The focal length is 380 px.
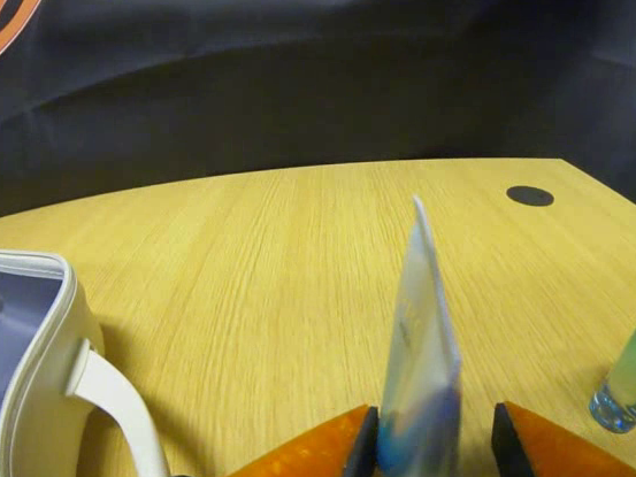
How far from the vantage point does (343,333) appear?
0.211 meters

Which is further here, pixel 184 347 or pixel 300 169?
pixel 300 169

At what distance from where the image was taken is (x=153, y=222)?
378mm

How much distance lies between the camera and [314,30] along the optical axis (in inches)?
13.99

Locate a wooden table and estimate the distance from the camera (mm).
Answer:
(261, 276), 272 mm

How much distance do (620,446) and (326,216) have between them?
30.5 cm

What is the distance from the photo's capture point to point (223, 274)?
280mm

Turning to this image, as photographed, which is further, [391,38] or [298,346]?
[391,38]

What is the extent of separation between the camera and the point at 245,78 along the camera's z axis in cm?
39.0

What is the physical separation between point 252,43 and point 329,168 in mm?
203

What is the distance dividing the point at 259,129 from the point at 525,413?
420mm

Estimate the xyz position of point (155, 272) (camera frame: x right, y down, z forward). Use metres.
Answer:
(-0.143, 0.030, 0.292)

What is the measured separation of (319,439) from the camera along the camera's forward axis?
11.2 centimetres

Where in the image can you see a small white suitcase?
(12,371)

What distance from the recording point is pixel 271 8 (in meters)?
0.339

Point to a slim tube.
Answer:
(419, 381)

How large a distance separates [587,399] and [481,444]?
6.7 centimetres

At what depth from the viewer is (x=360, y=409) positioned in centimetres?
13.7

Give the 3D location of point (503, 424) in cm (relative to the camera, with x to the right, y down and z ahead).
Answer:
(6.5, 8.3, 11.0)
